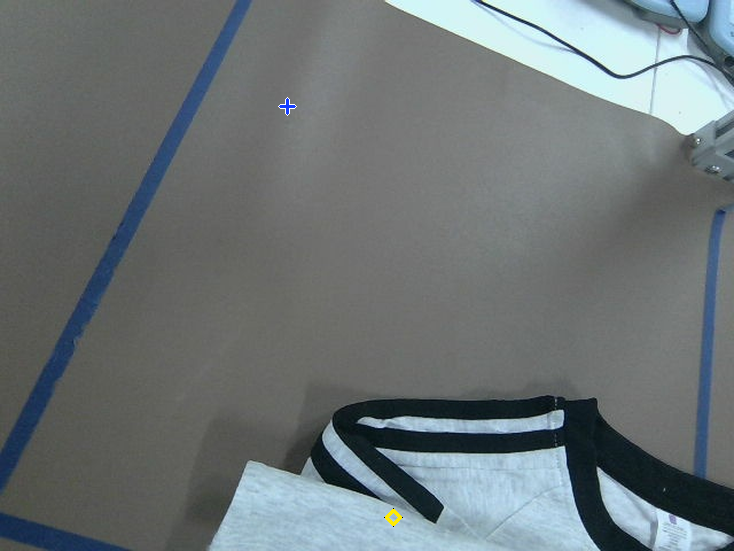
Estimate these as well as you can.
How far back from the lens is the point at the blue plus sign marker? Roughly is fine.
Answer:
approximately 36 centimetres
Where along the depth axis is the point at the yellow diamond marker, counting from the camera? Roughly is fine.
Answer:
approximately 28 centimetres
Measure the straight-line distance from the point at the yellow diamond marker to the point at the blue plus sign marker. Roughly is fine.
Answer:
approximately 26 centimetres
